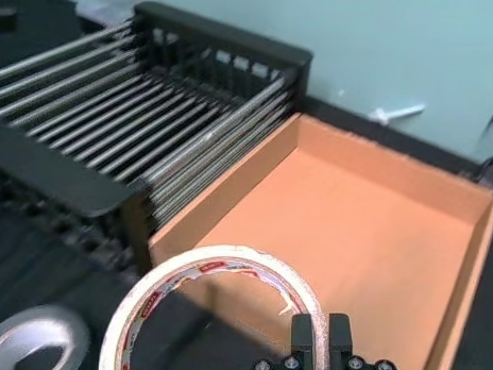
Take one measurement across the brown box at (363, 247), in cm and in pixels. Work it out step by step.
Real size ≈ 20.1 cm
Edge pixels: (223, 175), (471, 302)
Apparent size = sqrt((471 - 223)^2 + (302 - 175)^2) = 279 px
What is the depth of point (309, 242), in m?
0.342
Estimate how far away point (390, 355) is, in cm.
27.5
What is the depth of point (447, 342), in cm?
24.5
